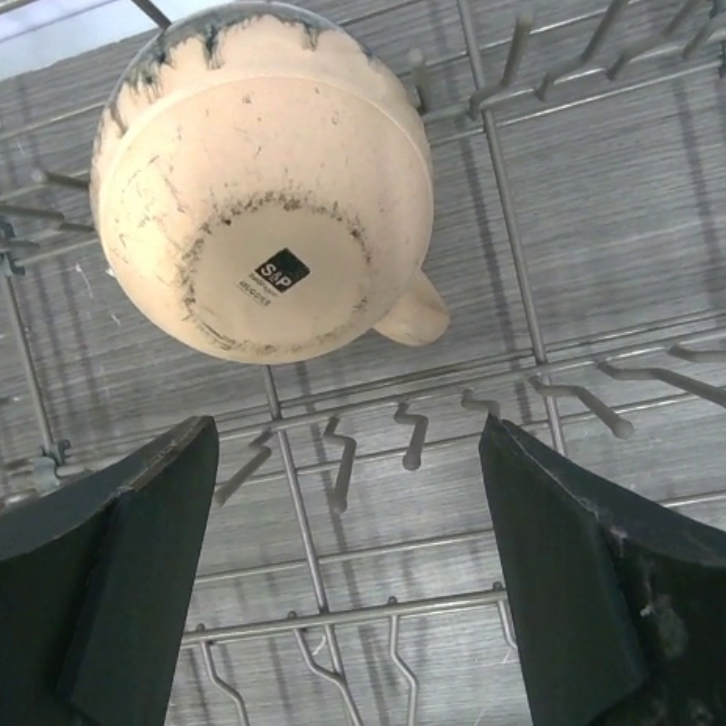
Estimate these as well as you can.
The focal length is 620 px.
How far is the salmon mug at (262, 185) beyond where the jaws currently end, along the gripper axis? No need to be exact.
Moving straight along its axis, the tool tip reaches the level of the salmon mug at (262, 185) after 0.04 m.
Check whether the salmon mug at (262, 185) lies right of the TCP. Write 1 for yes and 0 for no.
0
